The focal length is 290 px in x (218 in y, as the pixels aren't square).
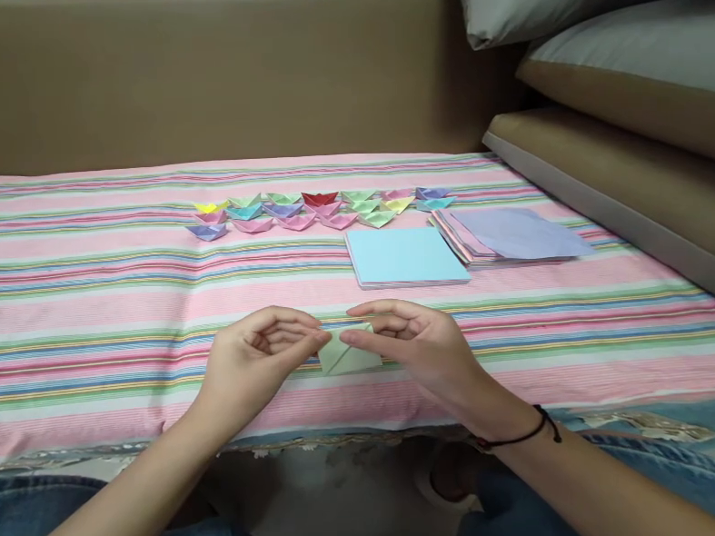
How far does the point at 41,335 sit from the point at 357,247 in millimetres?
438

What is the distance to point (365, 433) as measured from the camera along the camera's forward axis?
1.510 ft

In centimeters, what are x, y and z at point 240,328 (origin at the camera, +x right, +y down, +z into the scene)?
(-8.4, 5.8, 19.7)

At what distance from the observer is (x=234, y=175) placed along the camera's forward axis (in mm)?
578

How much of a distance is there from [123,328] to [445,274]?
481 mm

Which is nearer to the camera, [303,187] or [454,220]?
[454,220]

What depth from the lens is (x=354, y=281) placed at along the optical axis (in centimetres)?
40.1

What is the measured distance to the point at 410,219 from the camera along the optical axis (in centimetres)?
52.8

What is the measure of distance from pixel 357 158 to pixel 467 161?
25.3 centimetres

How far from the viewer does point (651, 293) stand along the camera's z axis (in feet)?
1.456

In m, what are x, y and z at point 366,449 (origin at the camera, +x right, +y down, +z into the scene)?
(0.013, 0.491, 0.617)

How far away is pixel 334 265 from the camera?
43.0 cm

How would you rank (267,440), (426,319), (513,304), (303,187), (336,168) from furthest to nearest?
(336,168) > (303,187) > (267,440) > (513,304) > (426,319)

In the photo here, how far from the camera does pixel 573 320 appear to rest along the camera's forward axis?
1.303ft

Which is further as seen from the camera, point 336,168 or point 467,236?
point 336,168

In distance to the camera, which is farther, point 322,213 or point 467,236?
point 322,213

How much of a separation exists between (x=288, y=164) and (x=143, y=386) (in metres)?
0.614

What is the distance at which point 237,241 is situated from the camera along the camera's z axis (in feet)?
1.420

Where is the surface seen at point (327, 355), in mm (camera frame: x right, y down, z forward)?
(-25, 93, 235)

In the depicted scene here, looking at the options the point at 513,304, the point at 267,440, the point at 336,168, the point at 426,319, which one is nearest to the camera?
the point at 426,319

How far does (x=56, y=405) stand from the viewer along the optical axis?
23.2cm

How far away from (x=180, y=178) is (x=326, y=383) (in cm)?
60.5

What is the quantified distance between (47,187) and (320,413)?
78.2 centimetres
